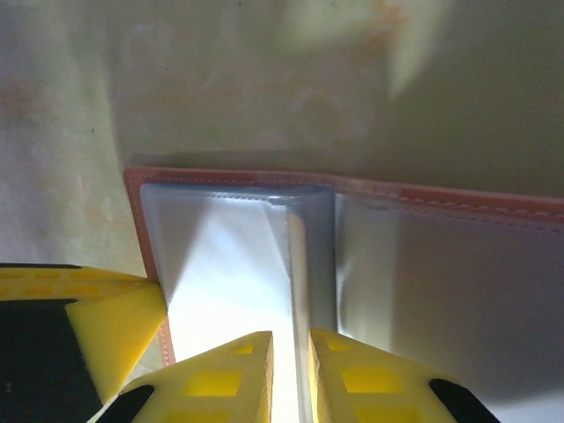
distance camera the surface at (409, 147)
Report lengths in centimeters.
8 centimeters
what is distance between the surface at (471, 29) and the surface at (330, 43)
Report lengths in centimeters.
3 centimeters
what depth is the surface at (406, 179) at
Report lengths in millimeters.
82 millimeters
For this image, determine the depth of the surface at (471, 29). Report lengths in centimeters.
7 centimeters
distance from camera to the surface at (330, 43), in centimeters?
8 centimeters
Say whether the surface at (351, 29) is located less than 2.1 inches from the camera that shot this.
No
